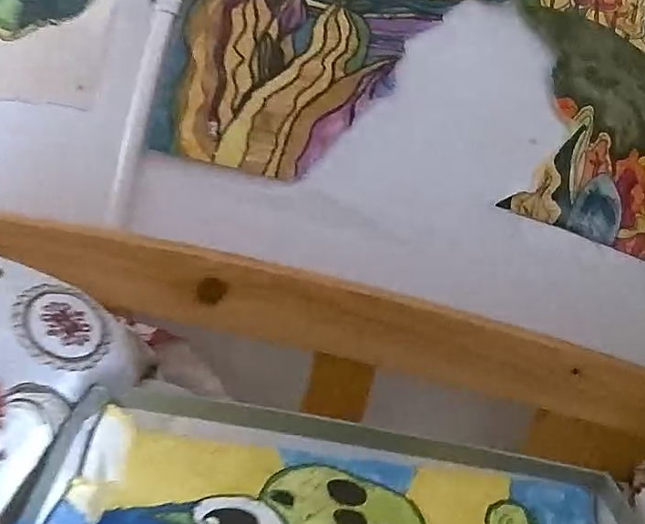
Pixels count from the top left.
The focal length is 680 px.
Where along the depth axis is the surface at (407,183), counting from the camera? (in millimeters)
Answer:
about 552 mm
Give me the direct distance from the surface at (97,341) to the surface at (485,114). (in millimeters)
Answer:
about 356 mm
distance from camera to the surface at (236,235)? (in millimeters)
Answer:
about 547 mm
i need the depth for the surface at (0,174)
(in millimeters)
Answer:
about 530 mm
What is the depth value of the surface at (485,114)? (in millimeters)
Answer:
about 549 mm
